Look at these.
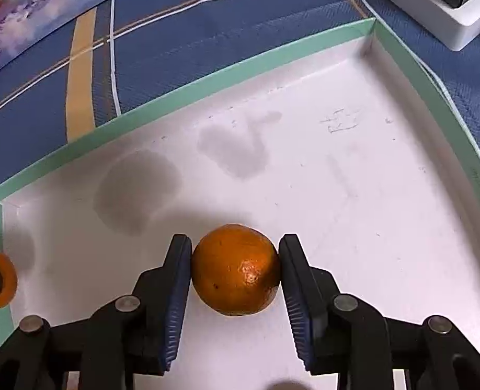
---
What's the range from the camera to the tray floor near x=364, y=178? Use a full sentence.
From the viewpoint of this photo, the tray floor near x=364, y=178 is 16.1cm away.
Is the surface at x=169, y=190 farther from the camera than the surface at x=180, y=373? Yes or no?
Yes.
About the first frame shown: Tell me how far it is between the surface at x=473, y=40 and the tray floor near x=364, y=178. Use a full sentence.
From the surface at x=473, y=40 to the tray floor near x=364, y=178 it is 15.2cm.
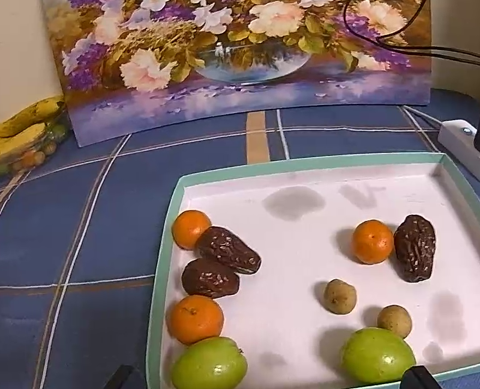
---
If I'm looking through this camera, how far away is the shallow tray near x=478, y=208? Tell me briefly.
The shallow tray near x=478, y=208 is at a depth of 26.0cm.
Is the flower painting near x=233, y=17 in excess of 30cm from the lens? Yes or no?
Yes.
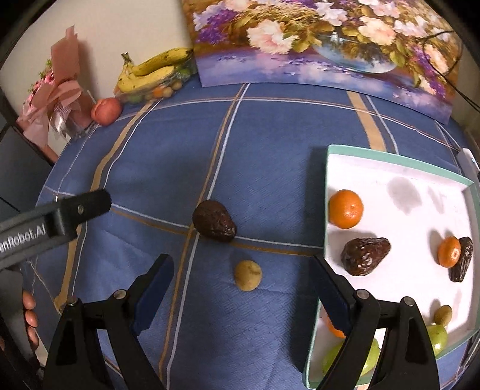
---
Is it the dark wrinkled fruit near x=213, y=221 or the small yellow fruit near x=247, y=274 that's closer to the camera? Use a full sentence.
Of the small yellow fruit near x=247, y=274 and the dark wrinkled fruit near x=213, y=221, the one nearer the lens is the small yellow fruit.
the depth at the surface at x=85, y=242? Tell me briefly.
Measured from the camera, the surface at x=85, y=242 is 20.3cm away.
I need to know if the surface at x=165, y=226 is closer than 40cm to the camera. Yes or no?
Yes.
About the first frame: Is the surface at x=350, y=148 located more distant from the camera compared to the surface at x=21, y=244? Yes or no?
No.
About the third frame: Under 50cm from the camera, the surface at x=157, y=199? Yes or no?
Yes.
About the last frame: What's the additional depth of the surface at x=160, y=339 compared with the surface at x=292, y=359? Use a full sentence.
The surface at x=160, y=339 is more remote from the camera than the surface at x=292, y=359 by 2.3cm.
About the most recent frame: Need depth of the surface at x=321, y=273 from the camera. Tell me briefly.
The surface at x=321, y=273 lies at roughly 8.5cm from the camera.
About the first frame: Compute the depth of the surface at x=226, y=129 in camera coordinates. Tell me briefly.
The camera depth at the surface at x=226, y=129 is 18.6cm.
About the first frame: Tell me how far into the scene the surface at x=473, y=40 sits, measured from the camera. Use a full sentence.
In camera coordinates, the surface at x=473, y=40 has a depth of 17.2cm.
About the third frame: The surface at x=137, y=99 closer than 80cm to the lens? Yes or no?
Yes.
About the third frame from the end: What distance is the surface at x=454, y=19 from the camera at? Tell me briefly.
The surface at x=454, y=19 lies at roughly 15.6cm from the camera.
